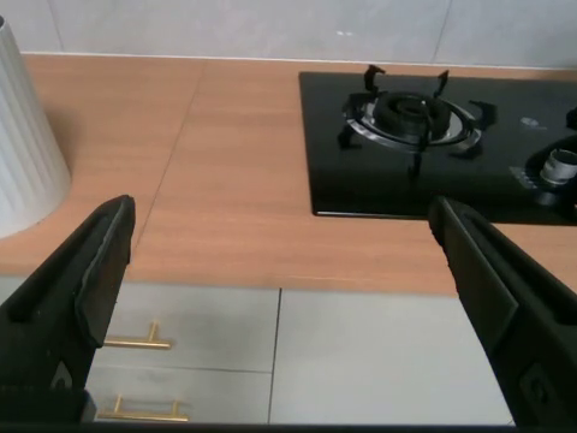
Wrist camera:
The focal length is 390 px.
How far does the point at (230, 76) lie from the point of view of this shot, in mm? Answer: About 733 mm.
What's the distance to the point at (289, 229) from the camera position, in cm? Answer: Depth: 44 cm.
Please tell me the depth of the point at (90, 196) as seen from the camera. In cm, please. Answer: It's about 45 cm away.
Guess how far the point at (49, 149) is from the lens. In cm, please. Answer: It's about 42 cm away.
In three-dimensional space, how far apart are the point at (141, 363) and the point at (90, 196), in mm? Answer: About 260 mm.
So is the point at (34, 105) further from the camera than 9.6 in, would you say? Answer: Yep
